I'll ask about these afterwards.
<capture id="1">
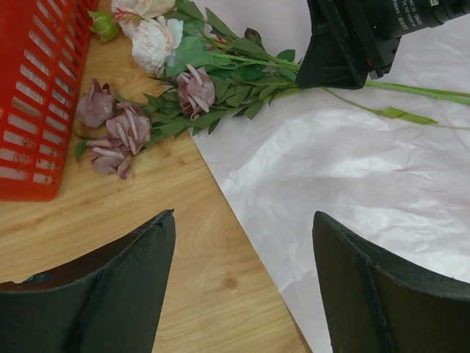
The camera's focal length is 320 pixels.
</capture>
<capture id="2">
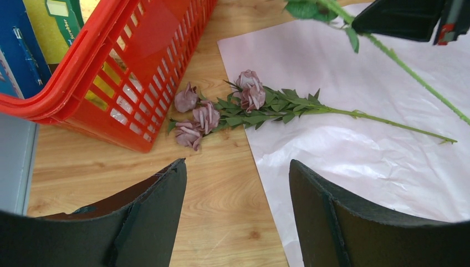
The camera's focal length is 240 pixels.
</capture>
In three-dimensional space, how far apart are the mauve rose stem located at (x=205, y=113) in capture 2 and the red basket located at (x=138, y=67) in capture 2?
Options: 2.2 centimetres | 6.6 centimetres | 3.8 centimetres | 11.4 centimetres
11.4 centimetres
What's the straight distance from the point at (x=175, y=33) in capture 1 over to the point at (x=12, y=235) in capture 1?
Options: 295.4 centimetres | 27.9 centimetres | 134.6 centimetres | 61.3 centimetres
27.9 centimetres
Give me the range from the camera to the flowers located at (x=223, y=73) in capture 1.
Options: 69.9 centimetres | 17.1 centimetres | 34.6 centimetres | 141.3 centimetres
34.6 centimetres
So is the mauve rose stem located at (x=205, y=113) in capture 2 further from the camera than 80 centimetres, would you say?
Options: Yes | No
No
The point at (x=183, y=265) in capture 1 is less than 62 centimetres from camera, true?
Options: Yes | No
Yes
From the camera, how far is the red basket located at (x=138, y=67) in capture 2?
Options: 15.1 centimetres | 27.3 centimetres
27.3 centimetres
